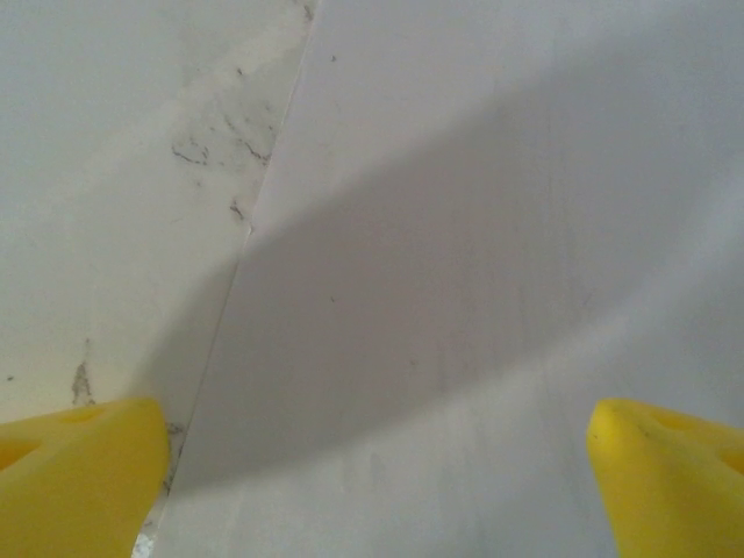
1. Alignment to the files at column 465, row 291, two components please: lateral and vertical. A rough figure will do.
Right 1 inch, up 0 inches
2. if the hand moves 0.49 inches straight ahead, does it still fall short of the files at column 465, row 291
Yes
